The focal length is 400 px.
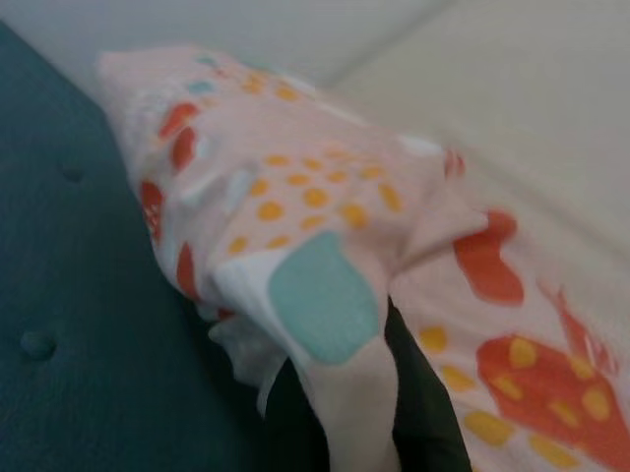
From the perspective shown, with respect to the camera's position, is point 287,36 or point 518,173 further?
point 287,36

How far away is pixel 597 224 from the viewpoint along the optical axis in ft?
1.259

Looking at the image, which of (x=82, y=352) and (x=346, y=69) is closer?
(x=82, y=352)

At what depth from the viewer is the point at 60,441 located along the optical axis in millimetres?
256

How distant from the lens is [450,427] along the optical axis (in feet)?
0.204

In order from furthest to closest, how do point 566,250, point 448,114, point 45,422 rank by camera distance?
point 448,114
point 566,250
point 45,422

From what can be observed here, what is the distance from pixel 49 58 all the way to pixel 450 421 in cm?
61.6

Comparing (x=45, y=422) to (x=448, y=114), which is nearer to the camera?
(x=45, y=422)

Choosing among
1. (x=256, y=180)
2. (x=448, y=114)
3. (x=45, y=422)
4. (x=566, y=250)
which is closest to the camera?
(x=256, y=180)

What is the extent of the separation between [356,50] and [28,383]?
61.5 centimetres

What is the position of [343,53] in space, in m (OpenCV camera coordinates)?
(0.033, -0.297, 0.656)

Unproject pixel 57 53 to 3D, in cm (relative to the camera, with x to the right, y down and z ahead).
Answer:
(-32.6, -22.7, 49.9)

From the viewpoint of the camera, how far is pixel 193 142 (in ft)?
0.426

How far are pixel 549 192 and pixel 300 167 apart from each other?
0.401 metres

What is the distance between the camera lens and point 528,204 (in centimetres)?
43.0

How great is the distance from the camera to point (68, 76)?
51.9 cm

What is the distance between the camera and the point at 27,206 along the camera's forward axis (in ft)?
1.148

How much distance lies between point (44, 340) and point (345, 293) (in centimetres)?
30.1

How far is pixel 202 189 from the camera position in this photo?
11.4 centimetres

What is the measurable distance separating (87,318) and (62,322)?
0.019 metres

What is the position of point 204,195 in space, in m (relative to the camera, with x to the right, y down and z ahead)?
(-0.032, -0.012, 0.112)

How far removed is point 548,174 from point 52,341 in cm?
48.2

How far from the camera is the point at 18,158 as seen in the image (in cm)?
38.1
